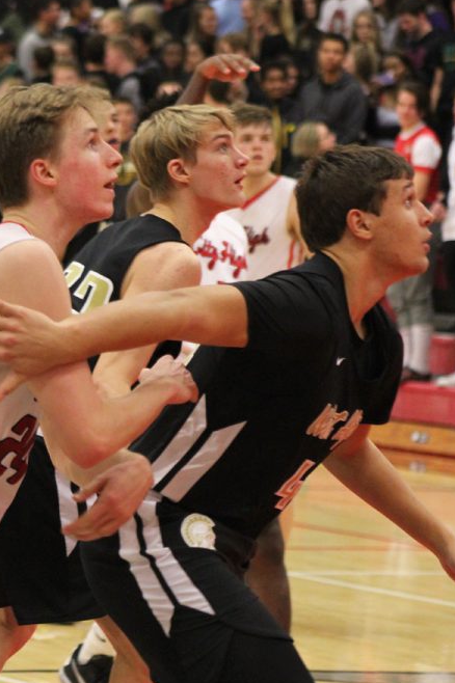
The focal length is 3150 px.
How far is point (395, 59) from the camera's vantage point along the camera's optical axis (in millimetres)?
25857

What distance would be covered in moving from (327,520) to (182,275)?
11.6 metres

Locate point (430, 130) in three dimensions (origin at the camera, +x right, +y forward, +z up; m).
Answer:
(1.57, 24.40, 1.63)

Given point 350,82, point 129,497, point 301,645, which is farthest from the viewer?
point 350,82

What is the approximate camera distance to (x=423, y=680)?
11610 mm

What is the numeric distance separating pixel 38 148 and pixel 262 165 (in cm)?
753

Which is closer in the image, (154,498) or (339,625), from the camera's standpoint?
(154,498)

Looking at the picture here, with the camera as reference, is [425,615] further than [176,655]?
Yes

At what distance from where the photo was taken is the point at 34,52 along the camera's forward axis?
30.8 m

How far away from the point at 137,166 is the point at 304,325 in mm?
2269

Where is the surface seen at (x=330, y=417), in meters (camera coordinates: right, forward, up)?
(0.22, 6.80, -0.16)

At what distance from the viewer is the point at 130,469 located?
6.04 meters

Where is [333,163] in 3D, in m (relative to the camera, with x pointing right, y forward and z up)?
(0.24, 7.17, 0.40)

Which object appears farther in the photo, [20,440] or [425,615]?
[425,615]

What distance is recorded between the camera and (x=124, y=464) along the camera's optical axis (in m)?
6.05

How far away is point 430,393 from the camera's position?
80.3ft

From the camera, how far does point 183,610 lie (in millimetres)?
6411

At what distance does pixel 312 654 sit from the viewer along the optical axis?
1211 cm

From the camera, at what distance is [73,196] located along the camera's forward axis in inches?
269

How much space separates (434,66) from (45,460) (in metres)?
18.3

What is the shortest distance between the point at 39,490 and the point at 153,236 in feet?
3.69

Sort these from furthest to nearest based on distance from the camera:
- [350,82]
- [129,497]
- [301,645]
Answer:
[350,82]
[301,645]
[129,497]

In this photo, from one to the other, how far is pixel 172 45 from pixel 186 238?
68.5 ft
